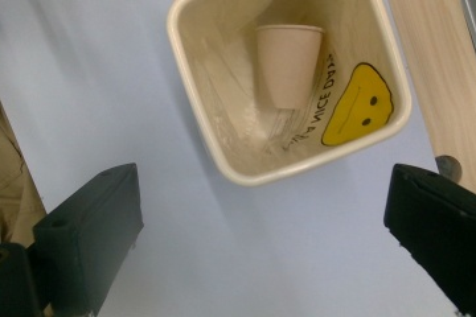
How wide does the paper cup @ (290, 42) measure?
a) 6.2cm
b) 4.1cm
a
What's the z-distance of the paper cup @ (290, 42) from the camera?
a) 16.7cm
b) 29.5cm
b
